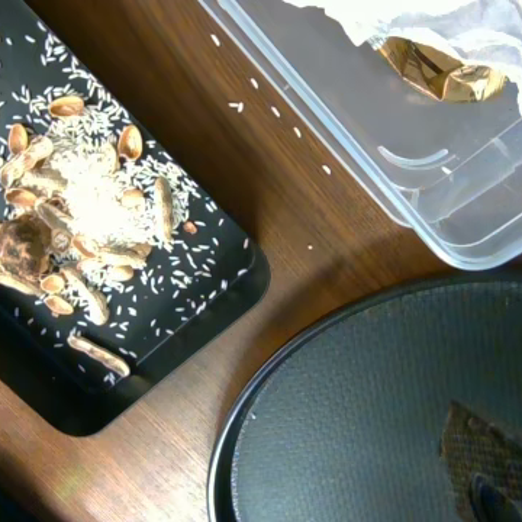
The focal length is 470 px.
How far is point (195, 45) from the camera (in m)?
0.273
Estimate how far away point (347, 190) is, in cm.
28.8
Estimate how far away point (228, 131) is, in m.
0.286
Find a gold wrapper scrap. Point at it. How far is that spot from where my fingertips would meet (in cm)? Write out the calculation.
Where the fingertips would meet: pixel (213, 428), depth ~ 9.5 cm
Gold wrapper scrap: pixel (453, 81), depth ~ 23.3 cm
Forward = object depth - fingertip depth = 23.3 - 9.5 = 13.8 cm
Right of the fingertips ~ 11.8 cm
Down from the fingertips ~ -12.4 cm
Total distance = sqrt(forward**2 + right**2 + down**2) = sqrt(13.8**2 + 11.8**2 + (-12.4)**2) = 22.0 cm
